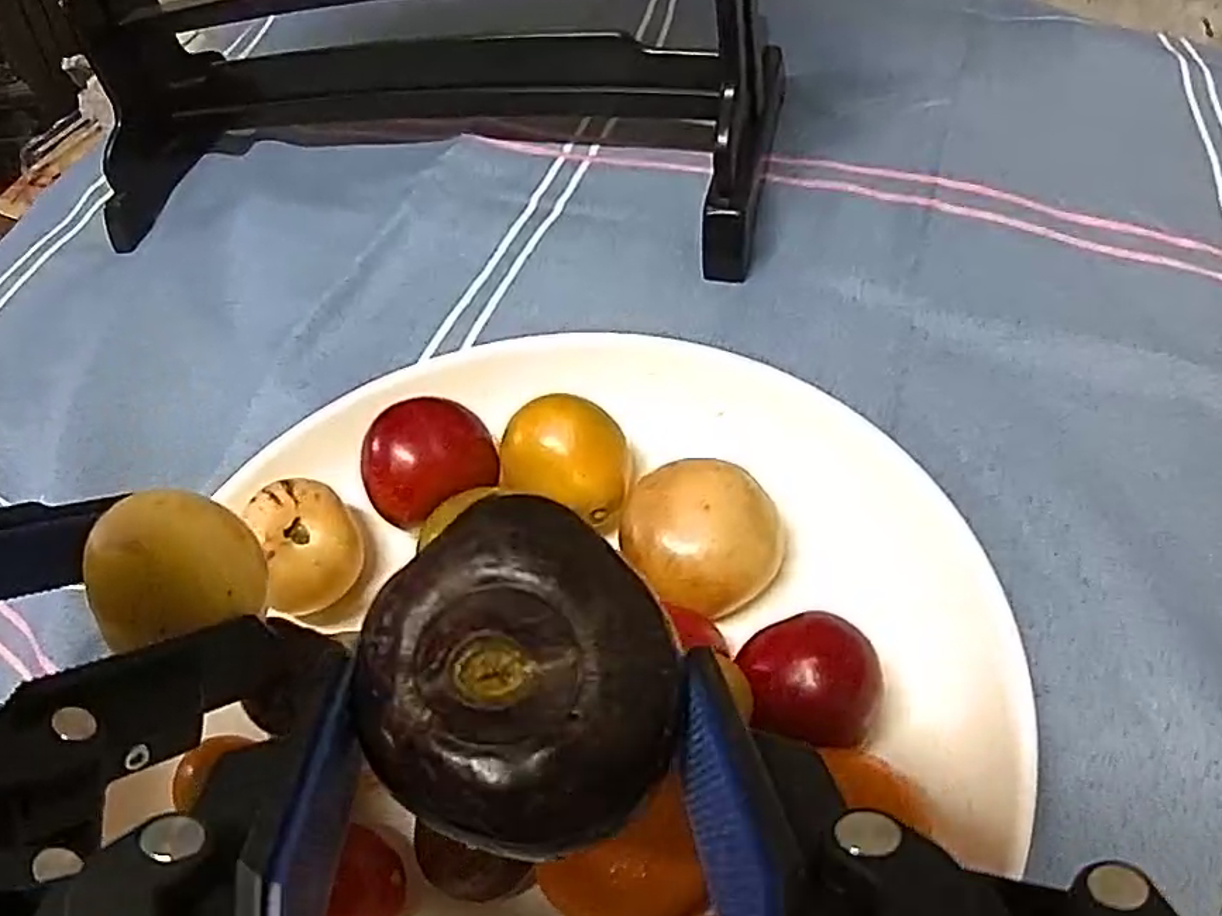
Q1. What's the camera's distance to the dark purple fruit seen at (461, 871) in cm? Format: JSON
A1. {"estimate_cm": 19}

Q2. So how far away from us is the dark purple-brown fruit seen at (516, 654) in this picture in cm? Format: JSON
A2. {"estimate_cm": 11}

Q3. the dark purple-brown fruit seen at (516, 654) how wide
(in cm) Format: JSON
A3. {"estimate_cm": 4}

